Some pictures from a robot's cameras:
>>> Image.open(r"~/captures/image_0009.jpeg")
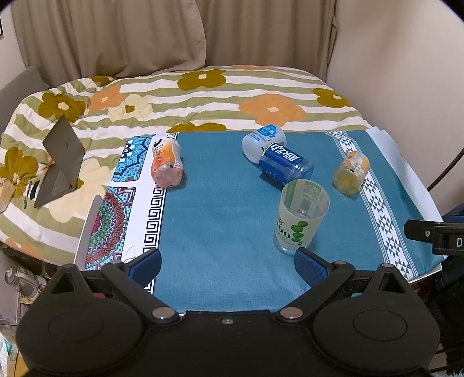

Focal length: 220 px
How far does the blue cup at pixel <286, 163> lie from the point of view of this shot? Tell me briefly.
The blue cup at pixel <286, 163> sits about 35 cm away.

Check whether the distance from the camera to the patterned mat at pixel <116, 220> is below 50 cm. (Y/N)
Y.

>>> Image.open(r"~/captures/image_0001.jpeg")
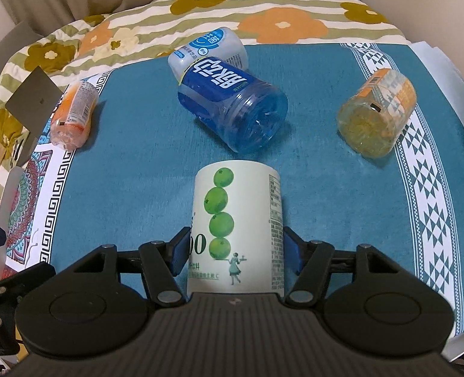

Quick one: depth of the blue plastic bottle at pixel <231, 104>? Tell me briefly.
It's 16 cm away.

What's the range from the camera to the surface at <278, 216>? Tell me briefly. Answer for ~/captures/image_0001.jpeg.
The camera is 12 cm from the surface at <278, 216>.

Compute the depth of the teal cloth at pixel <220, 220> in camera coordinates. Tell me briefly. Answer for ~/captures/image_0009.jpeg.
Estimated at 36 cm.

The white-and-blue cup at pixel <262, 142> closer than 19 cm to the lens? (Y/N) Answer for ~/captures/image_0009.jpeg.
N.

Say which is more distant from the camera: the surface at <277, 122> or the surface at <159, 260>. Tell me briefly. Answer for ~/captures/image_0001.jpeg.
The surface at <277, 122> is the more distant one.

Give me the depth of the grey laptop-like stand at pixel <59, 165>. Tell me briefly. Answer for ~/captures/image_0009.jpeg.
Looks like 55 cm.

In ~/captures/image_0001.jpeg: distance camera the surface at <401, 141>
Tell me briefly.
Close to 18 cm.

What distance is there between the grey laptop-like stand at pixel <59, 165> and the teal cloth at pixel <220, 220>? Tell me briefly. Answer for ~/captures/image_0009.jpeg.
I get 60 cm.

